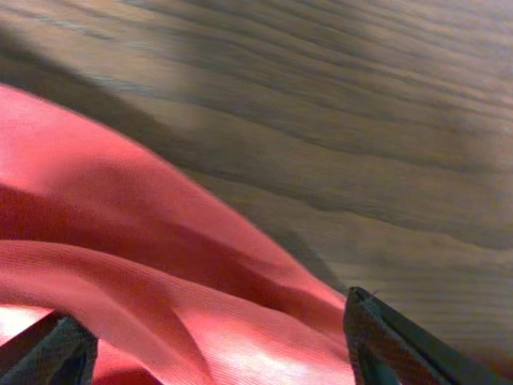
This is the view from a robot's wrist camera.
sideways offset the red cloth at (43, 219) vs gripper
Left 0.061 metres

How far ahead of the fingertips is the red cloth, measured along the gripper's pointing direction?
0.033 metres

